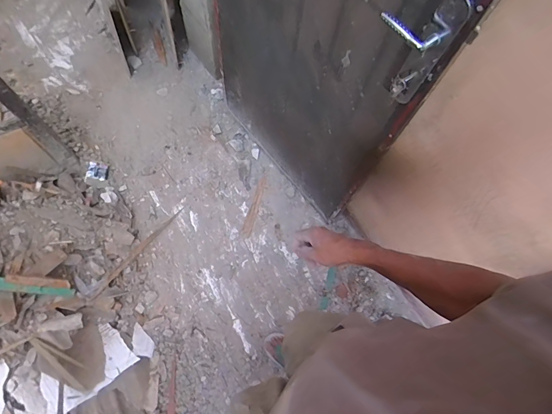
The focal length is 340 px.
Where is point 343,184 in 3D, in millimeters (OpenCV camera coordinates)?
(242, -82, 1249)

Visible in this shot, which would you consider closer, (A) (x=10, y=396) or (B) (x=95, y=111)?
(A) (x=10, y=396)

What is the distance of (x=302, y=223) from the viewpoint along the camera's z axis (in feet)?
5.211

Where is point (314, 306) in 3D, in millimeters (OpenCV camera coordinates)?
(161, 421, 1442)

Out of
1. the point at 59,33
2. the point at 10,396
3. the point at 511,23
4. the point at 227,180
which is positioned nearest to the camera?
the point at 511,23

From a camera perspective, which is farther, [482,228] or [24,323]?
[24,323]

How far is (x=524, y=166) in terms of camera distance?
722 millimetres

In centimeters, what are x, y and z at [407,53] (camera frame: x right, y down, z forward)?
(24.6, -28.9, 65.7)

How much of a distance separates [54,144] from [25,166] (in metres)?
0.168

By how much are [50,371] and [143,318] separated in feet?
1.152

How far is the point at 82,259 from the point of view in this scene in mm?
1321

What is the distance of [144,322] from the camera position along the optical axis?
133.4cm

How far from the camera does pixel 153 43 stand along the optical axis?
5.897ft

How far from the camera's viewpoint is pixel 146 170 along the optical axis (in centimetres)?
158.6

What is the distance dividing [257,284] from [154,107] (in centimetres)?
102.3

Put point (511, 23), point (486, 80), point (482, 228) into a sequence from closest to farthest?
point (511, 23)
point (486, 80)
point (482, 228)

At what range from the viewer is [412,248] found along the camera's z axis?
1234 millimetres

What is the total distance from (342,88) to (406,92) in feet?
0.777

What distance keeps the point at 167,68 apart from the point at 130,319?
127.4 cm

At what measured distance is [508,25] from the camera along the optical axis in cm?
53.4

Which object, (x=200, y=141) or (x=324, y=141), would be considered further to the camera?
(x=200, y=141)

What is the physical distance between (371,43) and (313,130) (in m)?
0.453

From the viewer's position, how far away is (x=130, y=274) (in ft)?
4.577
